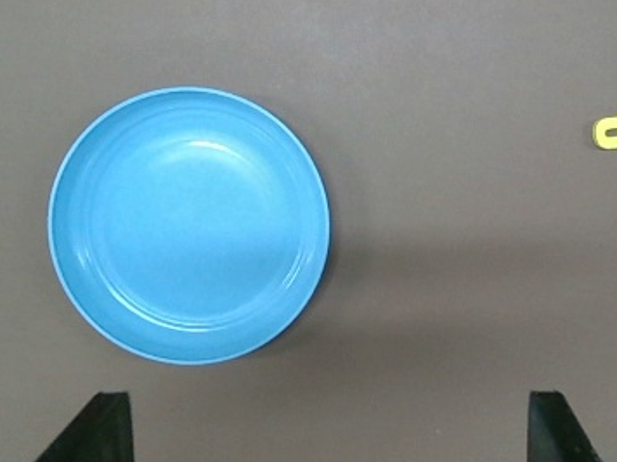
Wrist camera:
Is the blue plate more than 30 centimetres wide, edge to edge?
No.
